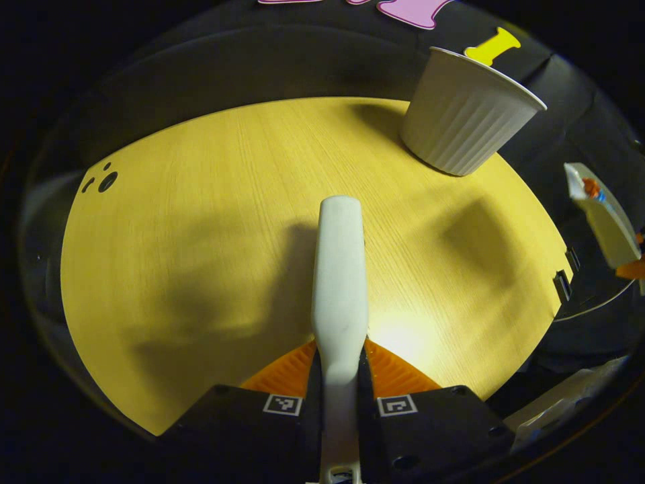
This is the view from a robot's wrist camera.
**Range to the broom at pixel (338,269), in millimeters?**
116 mm

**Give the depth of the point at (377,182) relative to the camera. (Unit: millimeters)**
245 mm

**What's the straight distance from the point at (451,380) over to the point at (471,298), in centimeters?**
10.8 cm

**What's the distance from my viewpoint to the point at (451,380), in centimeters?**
14.9 cm

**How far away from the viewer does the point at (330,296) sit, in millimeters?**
109 mm

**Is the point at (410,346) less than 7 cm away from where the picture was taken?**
nope

